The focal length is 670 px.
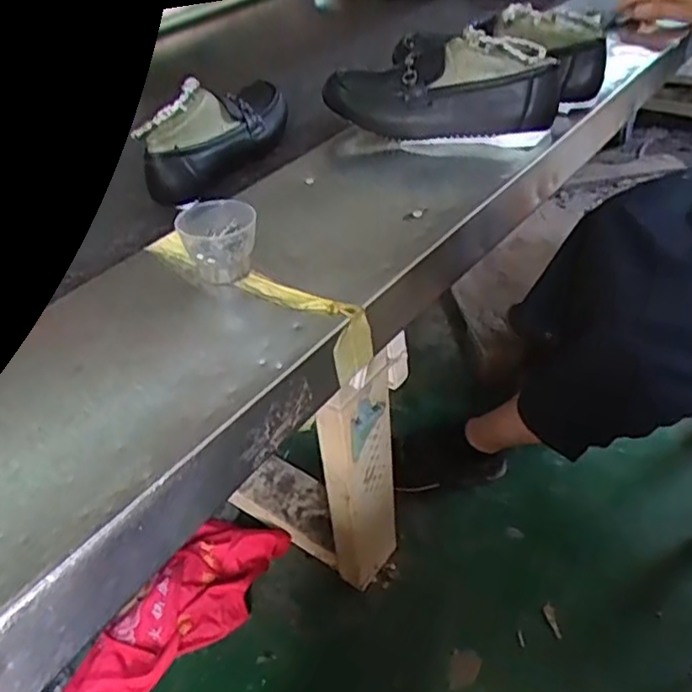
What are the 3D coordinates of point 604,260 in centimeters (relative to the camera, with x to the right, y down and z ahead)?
(33.1, -10.9, 85.8)

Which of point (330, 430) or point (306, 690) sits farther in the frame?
point (306, 690)

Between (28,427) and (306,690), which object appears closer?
(28,427)

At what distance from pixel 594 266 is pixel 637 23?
436 mm

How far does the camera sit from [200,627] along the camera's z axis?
104.2 cm

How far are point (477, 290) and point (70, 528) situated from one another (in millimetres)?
1184

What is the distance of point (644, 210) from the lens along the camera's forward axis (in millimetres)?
886

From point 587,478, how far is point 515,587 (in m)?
0.263

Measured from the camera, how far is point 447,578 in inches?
42.60

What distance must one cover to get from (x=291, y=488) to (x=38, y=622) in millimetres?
803

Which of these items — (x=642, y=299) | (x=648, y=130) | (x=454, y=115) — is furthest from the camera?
(x=648, y=130)

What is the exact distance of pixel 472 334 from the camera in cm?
141.9

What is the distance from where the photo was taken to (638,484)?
1214mm

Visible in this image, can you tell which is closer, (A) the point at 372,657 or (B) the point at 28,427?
(B) the point at 28,427

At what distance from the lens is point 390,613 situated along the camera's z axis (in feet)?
3.403

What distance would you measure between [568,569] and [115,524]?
0.918m

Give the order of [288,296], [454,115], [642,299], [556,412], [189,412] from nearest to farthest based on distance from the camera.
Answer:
[189,412] < [288,296] < [454,115] < [642,299] < [556,412]

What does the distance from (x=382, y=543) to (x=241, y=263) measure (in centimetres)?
64.7

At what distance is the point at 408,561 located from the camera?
1101mm

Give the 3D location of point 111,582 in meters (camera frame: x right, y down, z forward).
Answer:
(-0.134, 0.135, 0.383)

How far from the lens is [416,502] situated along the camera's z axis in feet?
3.834

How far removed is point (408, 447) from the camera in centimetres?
123.1

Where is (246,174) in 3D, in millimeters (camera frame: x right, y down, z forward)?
(-116, -200, 781)
